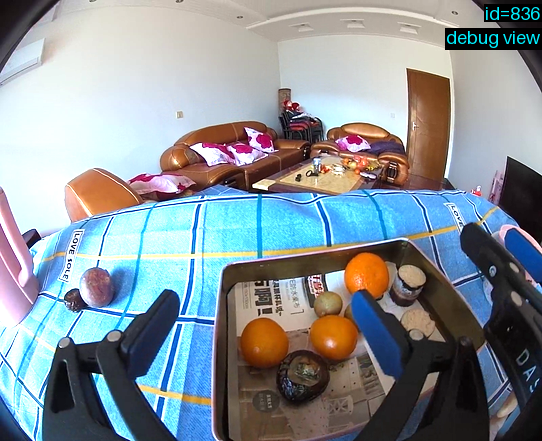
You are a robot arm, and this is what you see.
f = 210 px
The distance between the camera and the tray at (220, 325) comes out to 13.3 centimetres.
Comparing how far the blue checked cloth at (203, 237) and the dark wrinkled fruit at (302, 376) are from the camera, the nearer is the dark wrinkled fruit.
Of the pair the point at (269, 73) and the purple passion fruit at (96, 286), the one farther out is the point at (269, 73).
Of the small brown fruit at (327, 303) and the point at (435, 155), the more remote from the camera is the point at (435, 155).
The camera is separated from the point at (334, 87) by 314.0 centimetres.
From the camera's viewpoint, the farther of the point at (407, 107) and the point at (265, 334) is the point at (407, 107).
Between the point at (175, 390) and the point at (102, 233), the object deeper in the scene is the point at (102, 233).
